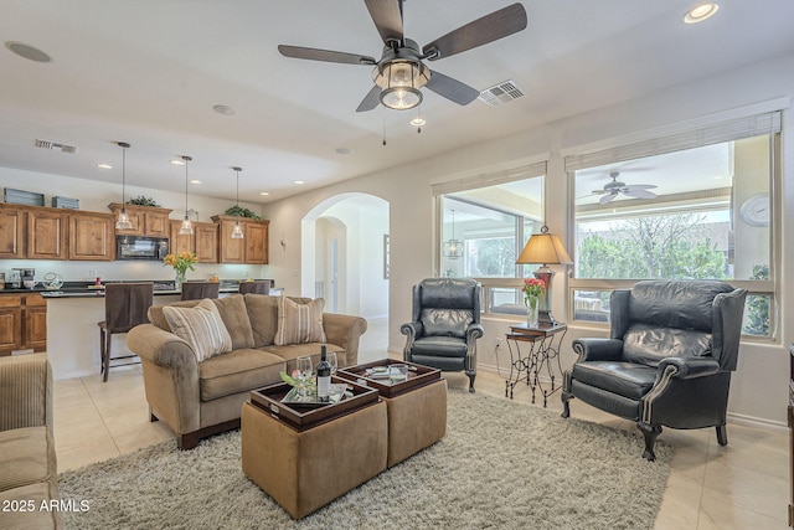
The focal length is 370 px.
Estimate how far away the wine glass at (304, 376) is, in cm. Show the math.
Opposite edges: (302, 356), (306, 397)
Actual size ≈ 23.4 cm
Size in pixels = √((306 − 302)² + (397 − 356)²) = 41 px
Distance from the camera = focal length × actual size / size in pixels = 370 × 23.4 / 41 = 211.2 cm
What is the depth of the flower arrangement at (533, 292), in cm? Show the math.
Opposite edges: (531, 277), (531, 306)
Actual size ≈ 28.0 cm
Size in pixels = 306 − 277 = 29 px
Distance from the camera = focal length × actual size / size in pixels = 370 × 28.0 / 29 = 357.2 cm
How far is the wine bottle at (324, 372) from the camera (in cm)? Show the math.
Opposite edges: (324, 344), (324, 401)
Actual size ≈ 31.1 cm
Size in pixels = 401 − 344 = 57 px
Distance from the camera = focal length × actual size / size in pixels = 370 × 31.1 / 57 = 201.9 cm
